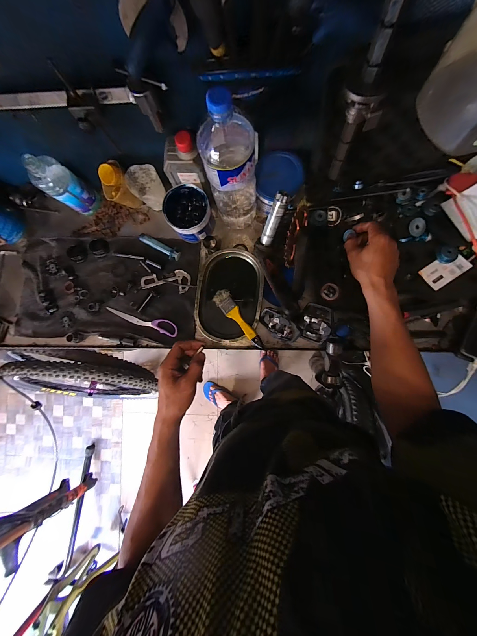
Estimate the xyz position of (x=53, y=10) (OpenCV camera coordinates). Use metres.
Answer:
(-0.219, -0.364, 0.282)

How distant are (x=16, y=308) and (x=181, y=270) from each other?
1.537ft

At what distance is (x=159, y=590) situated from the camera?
197 mm

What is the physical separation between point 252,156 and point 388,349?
38.8 centimetres

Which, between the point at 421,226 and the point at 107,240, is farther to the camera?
the point at 107,240

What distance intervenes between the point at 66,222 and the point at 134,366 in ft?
1.985

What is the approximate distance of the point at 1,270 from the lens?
0.646 m

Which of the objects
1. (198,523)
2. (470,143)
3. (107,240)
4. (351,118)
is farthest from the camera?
(107,240)

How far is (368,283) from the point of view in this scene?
429 mm

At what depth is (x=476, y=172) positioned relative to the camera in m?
0.461

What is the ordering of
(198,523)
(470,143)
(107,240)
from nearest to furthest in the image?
(470,143) < (198,523) < (107,240)

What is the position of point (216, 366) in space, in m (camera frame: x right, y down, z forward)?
(-0.132, 0.296, 1.434)

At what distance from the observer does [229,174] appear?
1.251 ft

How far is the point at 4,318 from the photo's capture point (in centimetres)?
63.8

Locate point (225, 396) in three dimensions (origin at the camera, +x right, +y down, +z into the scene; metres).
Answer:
(-0.073, 0.447, 1.359)

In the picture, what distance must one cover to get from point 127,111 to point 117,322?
0.429 meters

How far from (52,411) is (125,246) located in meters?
1.484

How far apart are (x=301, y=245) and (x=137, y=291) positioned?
40.9 centimetres

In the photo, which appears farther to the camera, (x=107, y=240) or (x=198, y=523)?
(x=107, y=240)

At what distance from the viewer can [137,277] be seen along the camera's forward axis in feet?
1.973

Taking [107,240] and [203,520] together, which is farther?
[107,240]

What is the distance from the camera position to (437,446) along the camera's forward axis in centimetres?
27.8

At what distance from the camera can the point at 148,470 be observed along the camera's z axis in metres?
0.380
